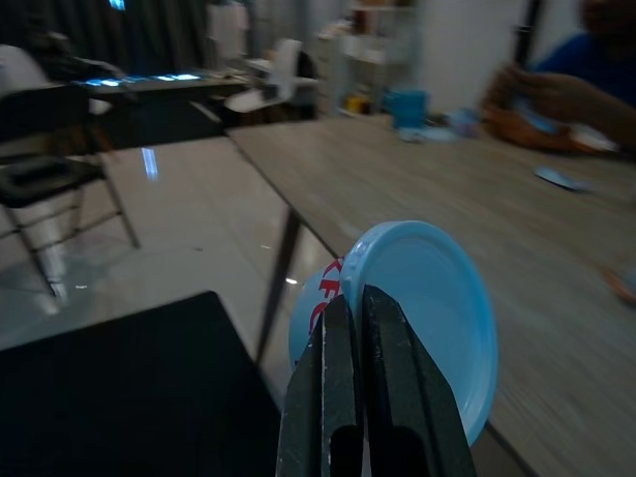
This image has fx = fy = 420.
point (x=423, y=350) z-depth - 3.2 inches
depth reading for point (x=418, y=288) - 5.6 inches
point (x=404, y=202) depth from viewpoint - 22.3 inches
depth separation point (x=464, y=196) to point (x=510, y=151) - 7.7 inches
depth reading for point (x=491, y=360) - 6.1 inches
